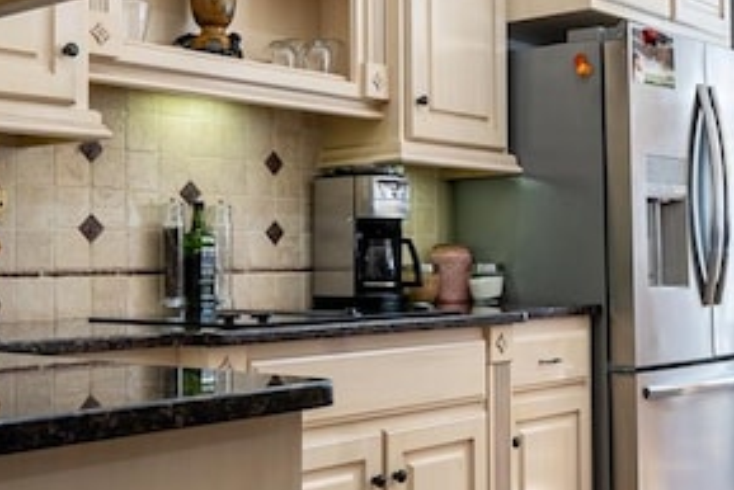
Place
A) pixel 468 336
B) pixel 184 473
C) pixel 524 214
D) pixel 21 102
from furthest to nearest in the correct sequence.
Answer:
pixel 524 214
pixel 468 336
pixel 21 102
pixel 184 473

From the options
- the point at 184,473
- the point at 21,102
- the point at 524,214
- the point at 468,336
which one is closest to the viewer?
the point at 184,473

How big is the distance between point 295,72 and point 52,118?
725mm

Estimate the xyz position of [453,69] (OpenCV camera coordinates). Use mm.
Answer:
(252, -510, 3313)

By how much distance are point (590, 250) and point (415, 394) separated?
85 centimetres

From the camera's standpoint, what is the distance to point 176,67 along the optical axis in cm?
273

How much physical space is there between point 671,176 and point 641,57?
38cm

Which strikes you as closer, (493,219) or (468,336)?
(468,336)

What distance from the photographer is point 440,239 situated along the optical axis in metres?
3.67

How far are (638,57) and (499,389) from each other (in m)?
1.08

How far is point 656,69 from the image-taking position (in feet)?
11.0

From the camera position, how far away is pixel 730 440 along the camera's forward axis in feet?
11.7

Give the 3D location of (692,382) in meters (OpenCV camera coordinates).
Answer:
(1.00, 0.42, 3.41)

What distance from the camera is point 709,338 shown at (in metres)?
3.50

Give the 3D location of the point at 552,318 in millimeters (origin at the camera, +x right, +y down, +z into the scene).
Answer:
(521, 208, 3174)

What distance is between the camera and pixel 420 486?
274cm

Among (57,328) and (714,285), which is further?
(714,285)

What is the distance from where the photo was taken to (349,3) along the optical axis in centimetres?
316

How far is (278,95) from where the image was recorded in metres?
2.95

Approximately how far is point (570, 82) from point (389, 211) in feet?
2.24

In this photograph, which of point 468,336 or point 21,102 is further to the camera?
point 468,336

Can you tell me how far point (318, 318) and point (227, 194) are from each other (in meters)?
0.53

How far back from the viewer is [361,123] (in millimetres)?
3270
